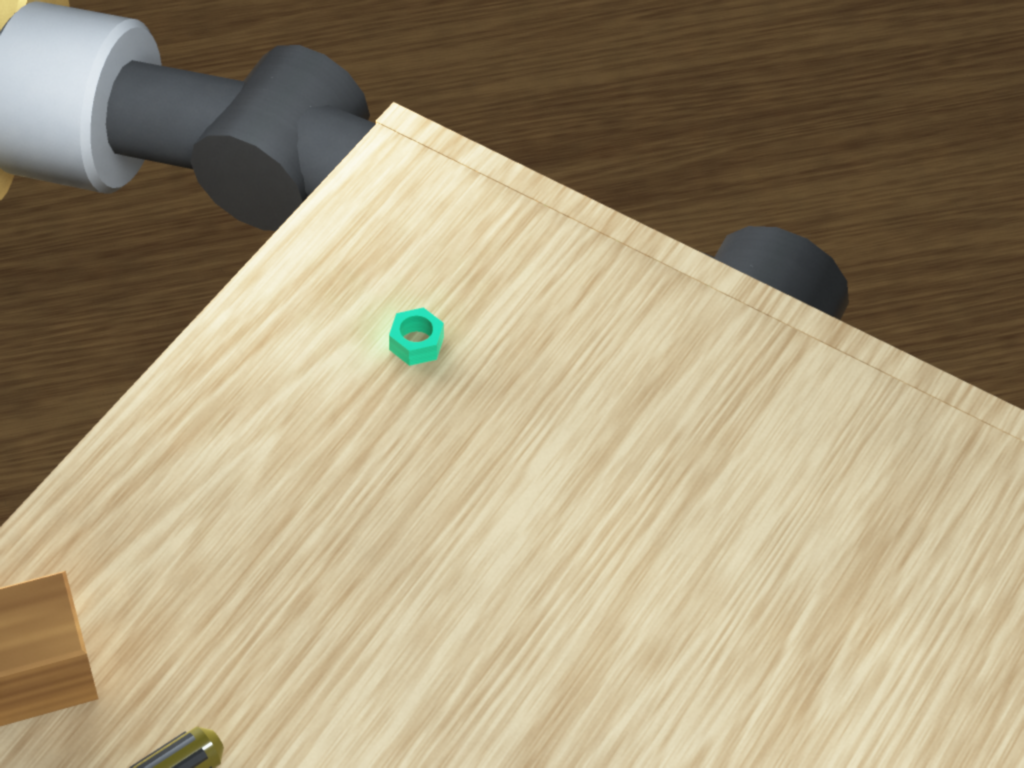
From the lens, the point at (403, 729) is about 0.50 metres away.
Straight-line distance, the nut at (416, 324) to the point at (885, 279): 2.06 metres.
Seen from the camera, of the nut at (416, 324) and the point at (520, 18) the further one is the point at (520, 18).
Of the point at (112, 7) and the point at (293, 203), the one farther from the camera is the point at (112, 7).
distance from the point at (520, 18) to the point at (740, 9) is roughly 0.29 metres
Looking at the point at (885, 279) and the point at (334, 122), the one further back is the point at (885, 279).
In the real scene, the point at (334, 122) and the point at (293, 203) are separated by 0.04 metres, point to point.
